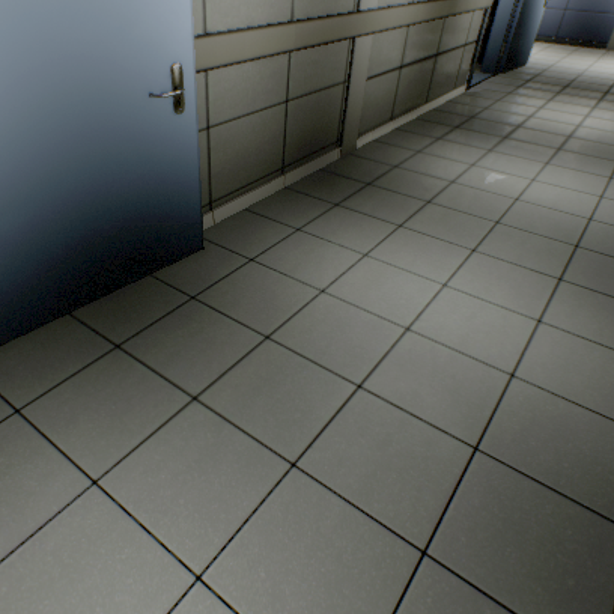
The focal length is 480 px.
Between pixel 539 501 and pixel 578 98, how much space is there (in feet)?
21.4

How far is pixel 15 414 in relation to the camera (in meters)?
1.82

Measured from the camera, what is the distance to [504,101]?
6.31m

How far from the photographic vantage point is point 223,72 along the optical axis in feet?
8.96

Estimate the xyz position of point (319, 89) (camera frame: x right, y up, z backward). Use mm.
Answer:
(84, 1668, -3663)

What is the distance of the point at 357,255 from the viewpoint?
3.02 metres

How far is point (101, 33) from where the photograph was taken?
182 centimetres

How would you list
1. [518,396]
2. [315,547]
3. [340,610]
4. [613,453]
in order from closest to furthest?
[340,610]
[315,547]
[613,453]
[518,396]

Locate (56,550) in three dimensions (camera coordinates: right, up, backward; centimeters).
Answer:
(-78, -76, -145)

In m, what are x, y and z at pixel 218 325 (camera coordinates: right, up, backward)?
(-0.45, -0.09, -2.37)

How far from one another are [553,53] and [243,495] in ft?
34.9

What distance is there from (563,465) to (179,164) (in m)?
2.15

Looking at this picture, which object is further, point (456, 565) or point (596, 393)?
point (596, 393)

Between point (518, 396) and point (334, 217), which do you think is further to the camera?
point (334, 217)

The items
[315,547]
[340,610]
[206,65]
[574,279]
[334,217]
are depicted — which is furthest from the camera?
[334,217]

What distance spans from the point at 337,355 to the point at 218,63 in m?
1.74

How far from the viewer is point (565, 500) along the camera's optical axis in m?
1.81

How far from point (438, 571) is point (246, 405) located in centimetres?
88

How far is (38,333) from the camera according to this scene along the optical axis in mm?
2196

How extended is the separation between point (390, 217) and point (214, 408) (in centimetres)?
208

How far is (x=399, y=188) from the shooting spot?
388cm

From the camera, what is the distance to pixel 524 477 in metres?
1.86

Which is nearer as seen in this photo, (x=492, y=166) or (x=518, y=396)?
(x=518, y=396)
